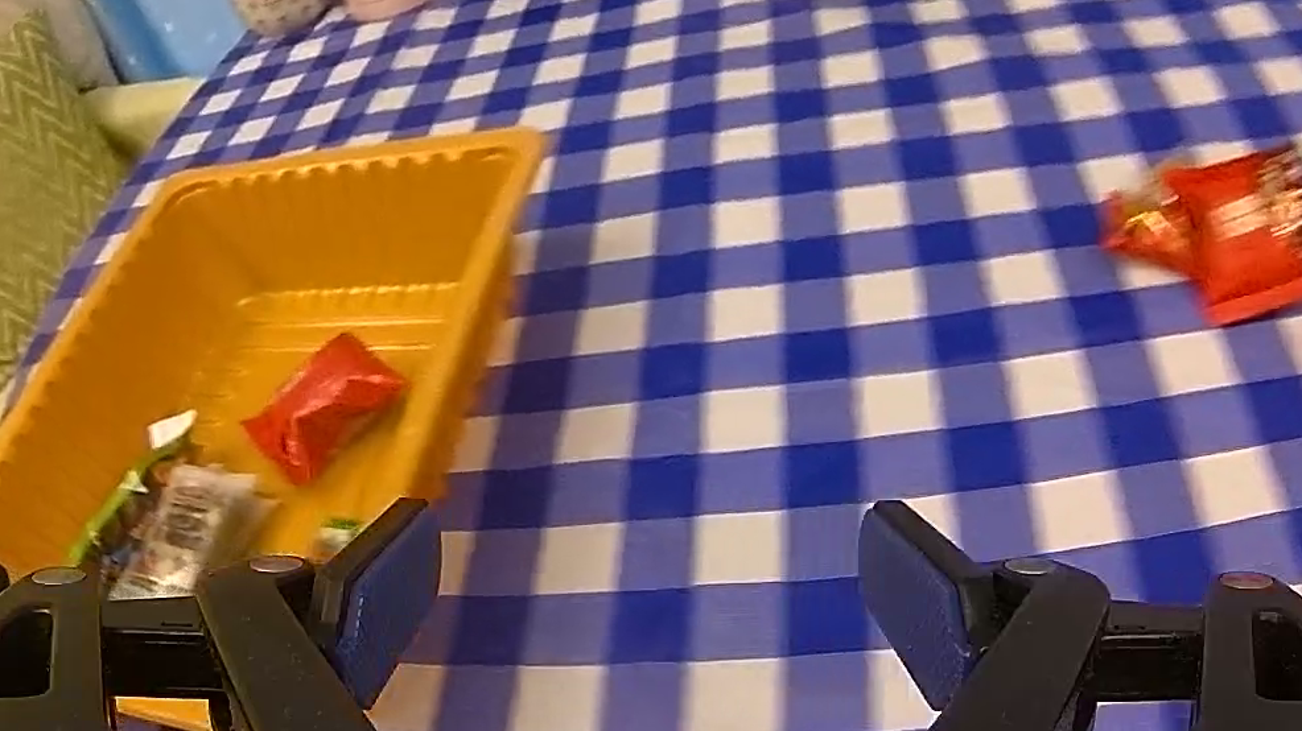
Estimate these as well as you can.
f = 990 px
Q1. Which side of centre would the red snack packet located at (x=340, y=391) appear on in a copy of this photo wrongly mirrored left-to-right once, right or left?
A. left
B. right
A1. B. right

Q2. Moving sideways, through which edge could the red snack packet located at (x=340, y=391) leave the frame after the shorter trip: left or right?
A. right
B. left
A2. B. left

